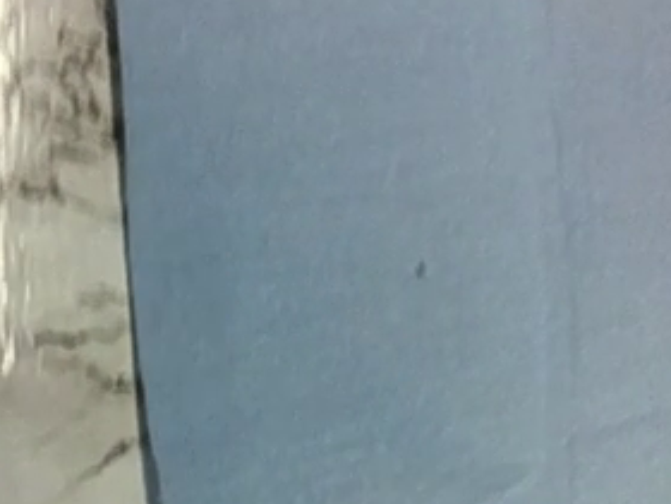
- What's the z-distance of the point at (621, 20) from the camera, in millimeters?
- The point at (621, 20) lies at roughly 174 mm from the camera.
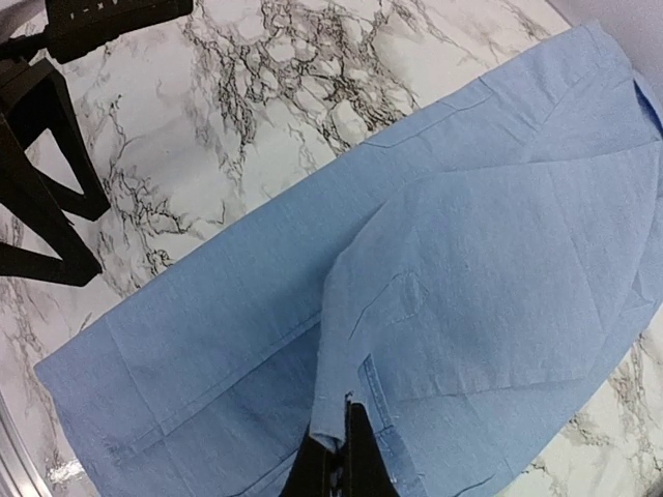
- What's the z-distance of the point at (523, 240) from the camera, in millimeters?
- The point at (523, 240) lies at roughly 230 mm from the camera.
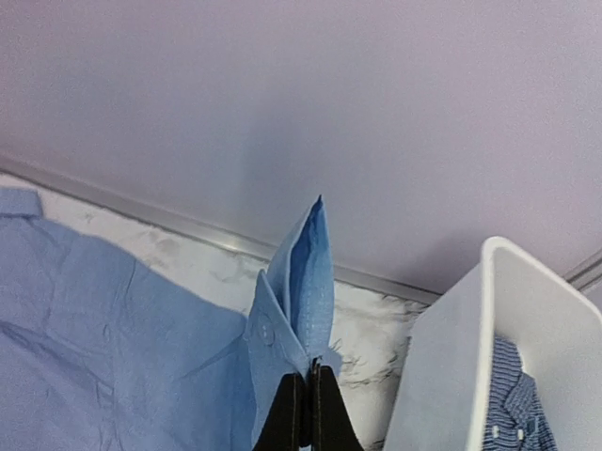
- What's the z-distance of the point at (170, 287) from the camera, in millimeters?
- The point at (170, 287) lies at roughly 329 mm from the camera.
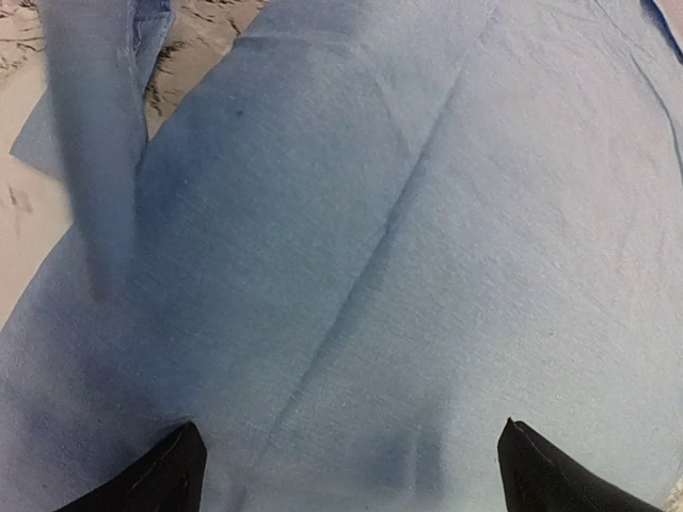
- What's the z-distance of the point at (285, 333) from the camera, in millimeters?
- The point at (285, 333) lies at roughly 103 mm from the camera.
